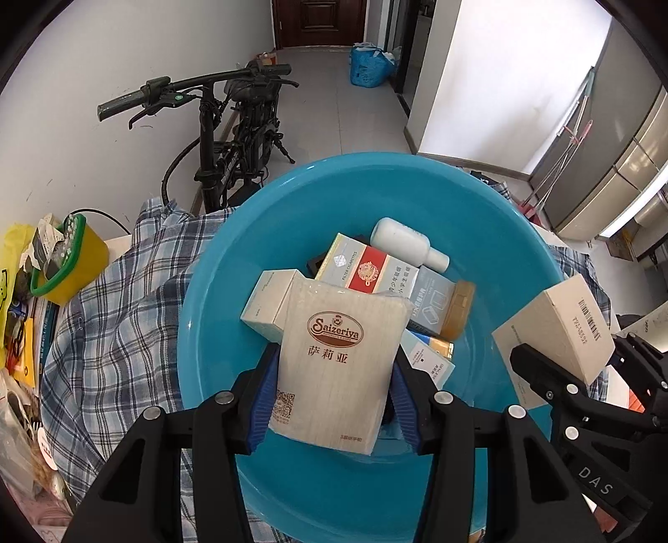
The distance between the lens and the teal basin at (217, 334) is 0.179 m.
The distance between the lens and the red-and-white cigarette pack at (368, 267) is 0.237 m.
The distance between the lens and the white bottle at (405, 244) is 0.253 m.
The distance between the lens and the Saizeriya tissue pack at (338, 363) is 0.105 m.
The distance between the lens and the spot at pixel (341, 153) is 1.429 m.
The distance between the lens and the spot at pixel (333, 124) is 1.567 m.
